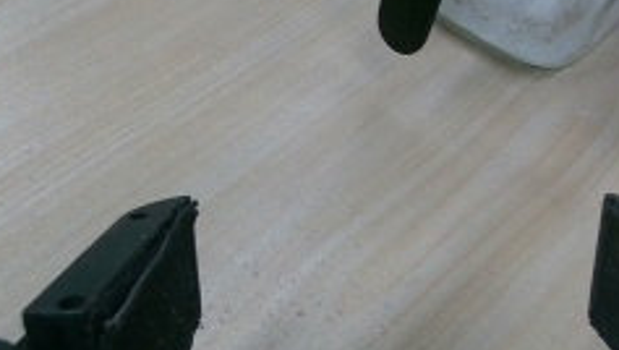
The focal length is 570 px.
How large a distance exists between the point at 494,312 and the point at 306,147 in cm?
6.6

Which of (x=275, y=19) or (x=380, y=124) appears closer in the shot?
(x=380, y=124)

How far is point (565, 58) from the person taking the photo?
0.577ft

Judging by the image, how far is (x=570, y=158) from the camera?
0.519ft

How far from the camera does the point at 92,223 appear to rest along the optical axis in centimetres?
14.4

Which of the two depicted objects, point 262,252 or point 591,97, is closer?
point 262,252

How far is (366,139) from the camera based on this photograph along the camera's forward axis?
0.525 ft

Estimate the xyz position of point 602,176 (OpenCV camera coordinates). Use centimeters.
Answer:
(8.3, 0.0, 15.5)

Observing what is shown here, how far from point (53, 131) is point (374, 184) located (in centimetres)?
8.8

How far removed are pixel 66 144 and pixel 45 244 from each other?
3.0cm

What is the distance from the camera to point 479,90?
0.563 ft

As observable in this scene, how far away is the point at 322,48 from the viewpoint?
18.0 centimetres

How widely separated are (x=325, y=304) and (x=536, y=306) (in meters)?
0.051

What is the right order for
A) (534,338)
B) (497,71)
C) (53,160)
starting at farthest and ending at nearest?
(497,71) > (53,160) > (534,338)

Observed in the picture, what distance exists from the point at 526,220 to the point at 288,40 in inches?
3.58

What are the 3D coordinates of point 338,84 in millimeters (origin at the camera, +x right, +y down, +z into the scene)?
(9, -27, 171)

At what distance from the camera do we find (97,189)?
14.9cm

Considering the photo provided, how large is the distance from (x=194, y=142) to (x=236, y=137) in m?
0.011

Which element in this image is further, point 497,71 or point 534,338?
point 497,71

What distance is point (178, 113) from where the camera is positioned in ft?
0.536

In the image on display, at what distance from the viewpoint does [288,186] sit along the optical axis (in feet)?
0.494

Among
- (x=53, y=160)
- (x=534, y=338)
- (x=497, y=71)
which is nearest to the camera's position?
(x=534, y=338)

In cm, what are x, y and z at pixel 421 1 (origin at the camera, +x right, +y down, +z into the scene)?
(2.7, -4.2, 13.7)
